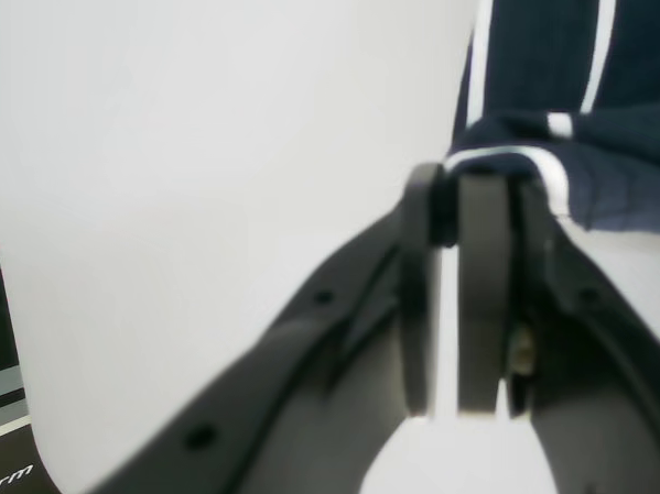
How far away from the viewer does the point at 272,435 sit?

0.066 meters

What's the z-distance of the point at 443,440 from the camera?

0.215 meters

Estimate how far from the lens the point at 224,244 is.

0.256 meters

In this picture, how far from the camera is the point at 46,98?

0.295 meters

Quick one: depth of the point at 392,129?

0.209 meters

What's the distance from my viewpoint to the point at 619,362?

0.066 meters

